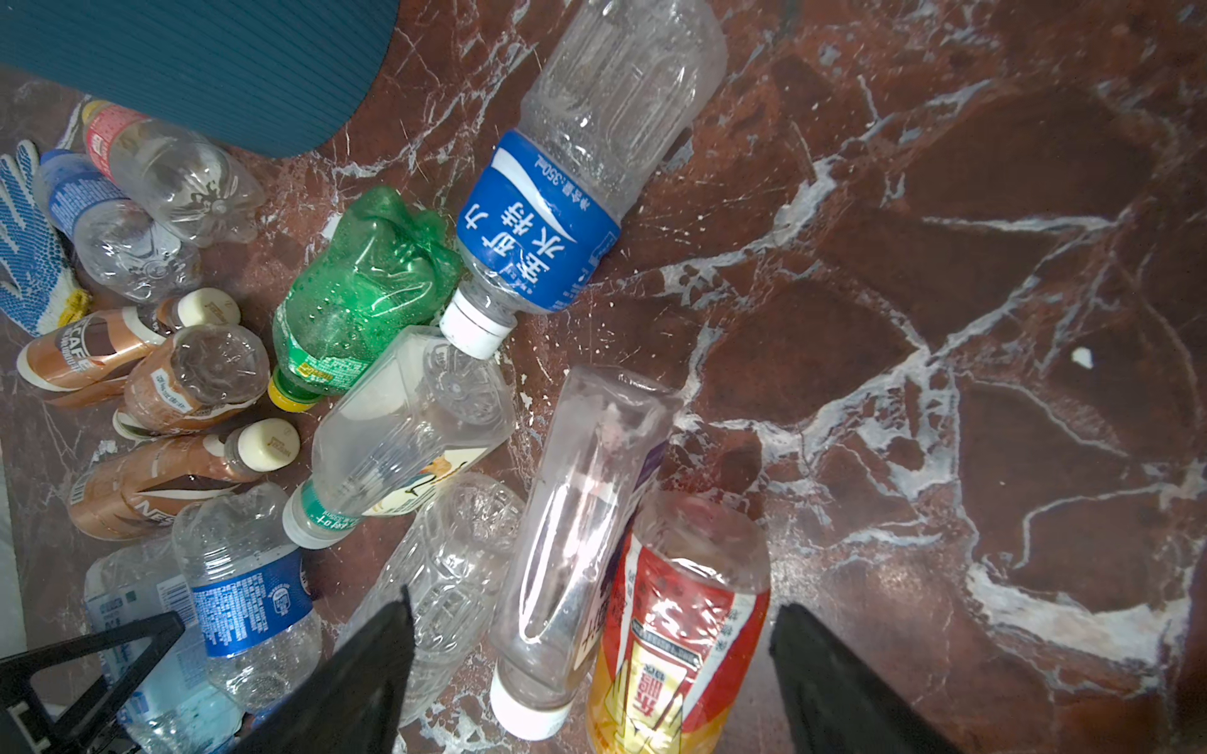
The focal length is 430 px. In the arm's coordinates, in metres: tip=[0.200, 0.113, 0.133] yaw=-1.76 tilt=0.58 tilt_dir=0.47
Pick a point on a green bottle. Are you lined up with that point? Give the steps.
Green bottle: at (379, 284)
Going straight down, the gripper lands at: (660, 511)
Offset right in the picture: about -0.133 m
Offset up in the picture: about 0.093 m
Picture right, in the arm's axes = (cos(yaw), sin(yaw)) = (cos(-1.76), sin(-1.76)) = (-0.188, -0.982)
Picture up, in the arm's axes = (-sin(yaw), cos(yaw)) = (0.982, -0.188)
Move = offset right * picture right + offset up * picture up = -0.133 * (-0.188, -0.982) + 0.093 * (0.982, -0.188) = (0.116, 0.113) m
Goal = tip + move = (0.200, 0.113) + (0.116, 0.113) = (0.316, 0.226) m
Length of the move = sqrt(0.116^2 + 0.113^2) = 0.162 m
Lined up (within 0.02 m)? 0.162 >= 0.02, so no
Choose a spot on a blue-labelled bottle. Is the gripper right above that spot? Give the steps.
Blue-labelled bottle: at (634, 69)
Going straight down, the gripper lands at: (660, 511)
Offset right in the picture: about -0.006 m
Offset up in the picture: about 0.157 m
Picture right, in the arm's axes = (cos(yaw), sin(yaw)) = (cos(-1.76), sin(-1.76)) = (-0.188, -0.982)
Picture up, in the arm's axes = (-sin(yaw), cos(yaw)) = (0.982, -0.188)
Move = offset right * picture right + offset up * picture up = -0.006 * (-0.188, -0.982) + 0.157 * (0.982, -0.188) = (0.155, -0.024) m
Goal = tip + move = (0.200, 0.113) + (0.155, -0.024) = (0.355, 0.089) m
Length of the move = sqrt(0.155^2 + (-0.024)^2) = 0.157 m
Lined up (within 0.02 m)? 0.157 >= 0.02, so no
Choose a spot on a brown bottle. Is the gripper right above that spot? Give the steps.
Brown bottle: at (127, 498)
Going straight down, the gripper lands at: (660, 511)
Offset right in the picture: about -0.358 m
Offset up in the picture: about -0.026 m (as if seen from straight overhead; perspective puts the point's pixel above the landing spot)
Picture right, in the arm's axes = (cos(yaw), sin(yaw)) = (cos(-1.76), sin(-1.76)) = (-0.188, -0.982)
Picture up, in the arm's axes = (-sin(yaw), cos(yaw)) = (0.982, -0.188)
Move = offset right * picture right + offset up * picture up = -0.358 * (-0.188, -0.982) + (-0.026) * (0.982, -0.188) = (0.042, 0.356) m
Goal = tip + move = (0.200, 0.113) + (0.042, 0.356) = (0.242, 0.469) m
Length of the move = sqrt(0.042^2 + 0.356^2) = 0.358 m
Lined up (within 0.02 m)? 0.358 >= 0.02, so no
